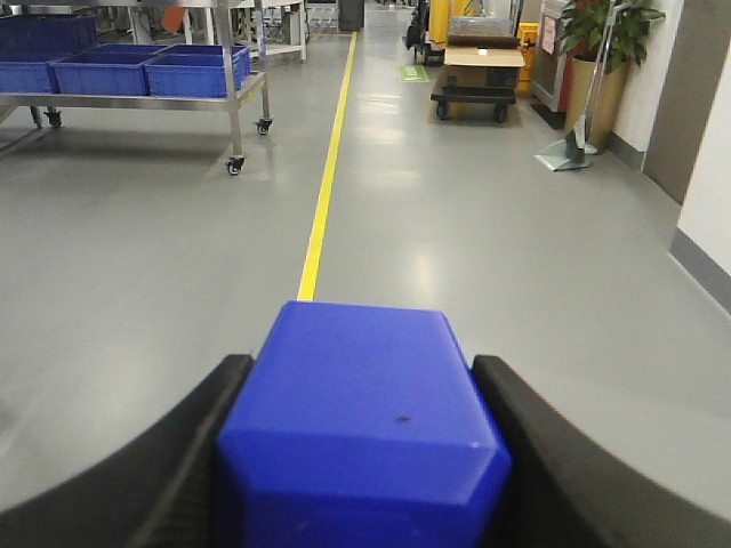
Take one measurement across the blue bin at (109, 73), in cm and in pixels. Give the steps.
Real span: about 45.9 cm
Edges: (55, 72), (145, 74)
Span in the image = sqrt((145 - 55)^2 + (74 - 72)^2) = 90 px
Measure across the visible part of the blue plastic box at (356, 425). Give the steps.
Real span: about 4.5 cm
Edges: (224, 425), (495, 425)
Span in the image = 495 - 224 = 271 px
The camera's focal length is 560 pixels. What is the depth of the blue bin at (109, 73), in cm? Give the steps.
Distance from the camera = focal length * real span / span in the image = 560 * 45.9 / 90 = 285.6 cm
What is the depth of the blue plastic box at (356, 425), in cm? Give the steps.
Distance from the camera = focal length * real span / span in the image = 560 * 4.5 / 271 = 9.3 cm
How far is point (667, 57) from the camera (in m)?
2.830
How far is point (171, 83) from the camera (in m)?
2.918
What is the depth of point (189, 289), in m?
2.026
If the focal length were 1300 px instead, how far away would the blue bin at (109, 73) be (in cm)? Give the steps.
Distance from the camera = focal length * real span / span in the image = 1300 * 45.9 / 90 = 663.0 cm
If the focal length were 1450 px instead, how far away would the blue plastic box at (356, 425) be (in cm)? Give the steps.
Distance from the camera = focal length * real span / span in the image = 1450 * 4.5 / 271 = 24.1 cm
